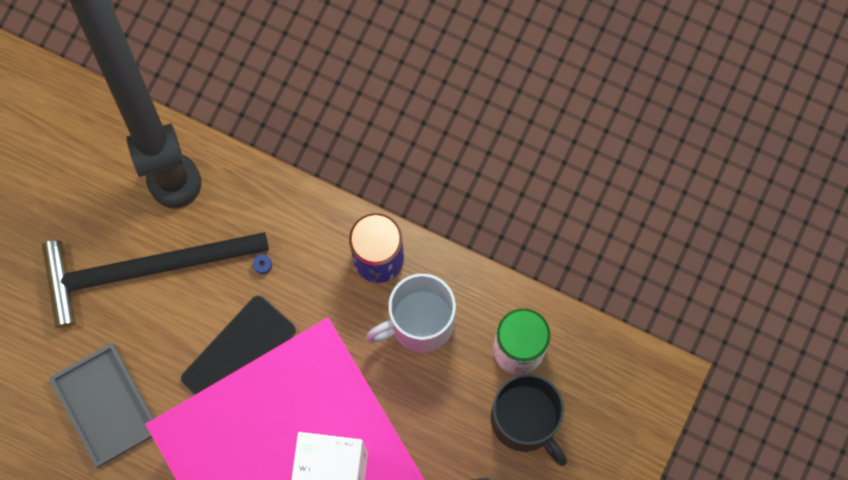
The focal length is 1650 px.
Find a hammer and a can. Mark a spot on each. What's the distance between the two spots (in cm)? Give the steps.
Hammer: pixel (132, 268), depth ≈ 212.5 cm
Can: pixel (376, 247), depth ≈ 203.0 cm
Offset in the image plane ≈ 31.8 cm
Depth offset = 212.5 − 203.0 = 9.5 cm
Total distance = √(offset in the image plane² + depth offset²) = √(31.8² + 9.5²) = 33.2 cm
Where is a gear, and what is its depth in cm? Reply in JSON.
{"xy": [262, 268], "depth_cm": 213.3}
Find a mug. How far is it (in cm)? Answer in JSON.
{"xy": [528, 415], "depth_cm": 210.2}
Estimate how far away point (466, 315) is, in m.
2.134
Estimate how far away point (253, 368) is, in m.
1.889
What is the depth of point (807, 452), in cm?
293.1
